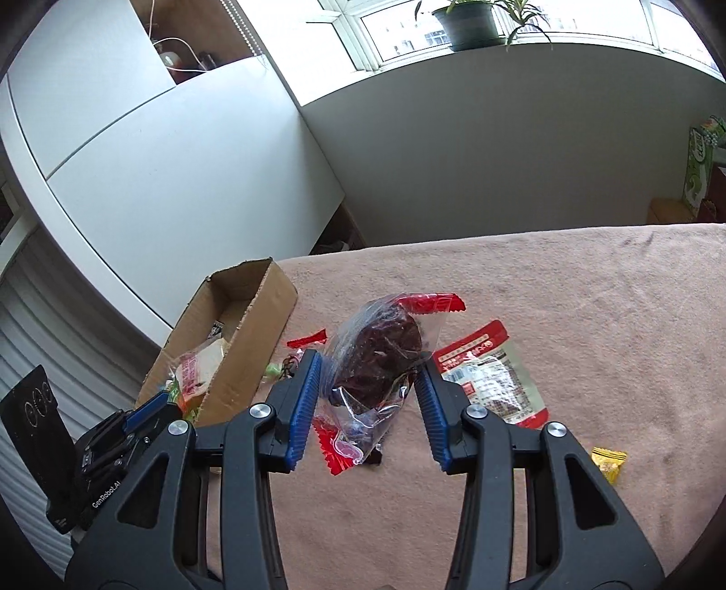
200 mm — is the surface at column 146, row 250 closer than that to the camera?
no
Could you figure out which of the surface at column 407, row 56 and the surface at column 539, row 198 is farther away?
the surface at column 407, row 56
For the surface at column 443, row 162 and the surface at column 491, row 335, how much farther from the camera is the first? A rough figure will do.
448 mm
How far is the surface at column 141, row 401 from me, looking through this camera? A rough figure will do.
262 mm
